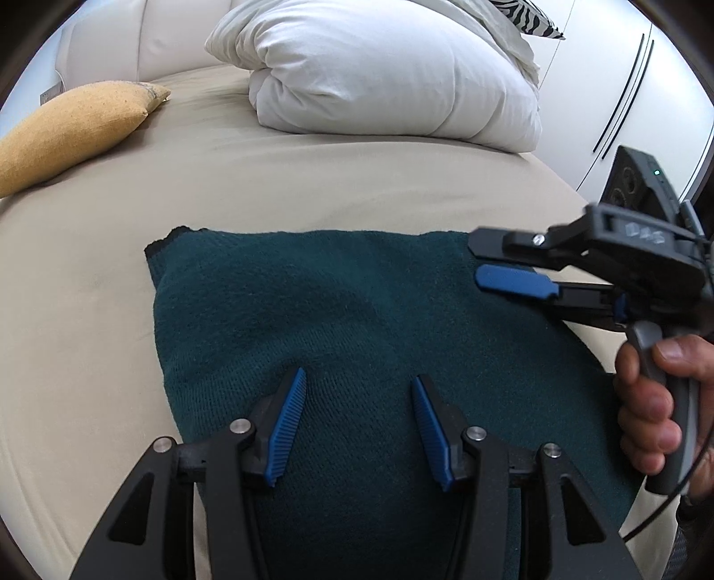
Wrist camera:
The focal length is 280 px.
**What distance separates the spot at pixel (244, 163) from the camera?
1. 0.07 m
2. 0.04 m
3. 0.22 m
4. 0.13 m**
3.

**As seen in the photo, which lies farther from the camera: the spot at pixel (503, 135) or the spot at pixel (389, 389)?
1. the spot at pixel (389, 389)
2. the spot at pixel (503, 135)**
2.

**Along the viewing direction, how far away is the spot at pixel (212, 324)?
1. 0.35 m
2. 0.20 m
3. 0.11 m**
3.

